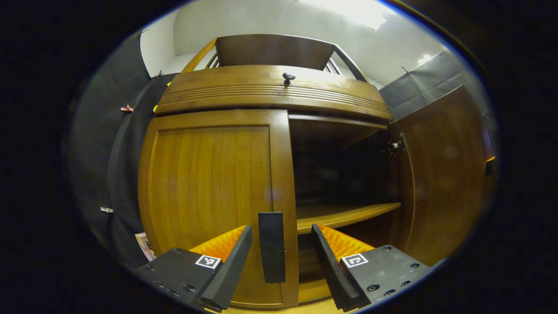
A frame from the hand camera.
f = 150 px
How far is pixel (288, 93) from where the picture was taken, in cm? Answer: Depth: 25.1 centimeters.
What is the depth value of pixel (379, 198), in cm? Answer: 31.7 centimeters from the camera.
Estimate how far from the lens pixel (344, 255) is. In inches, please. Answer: Close to 2.9 inches.
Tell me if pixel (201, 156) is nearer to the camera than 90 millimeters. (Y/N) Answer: N
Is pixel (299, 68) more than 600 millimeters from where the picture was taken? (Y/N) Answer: N
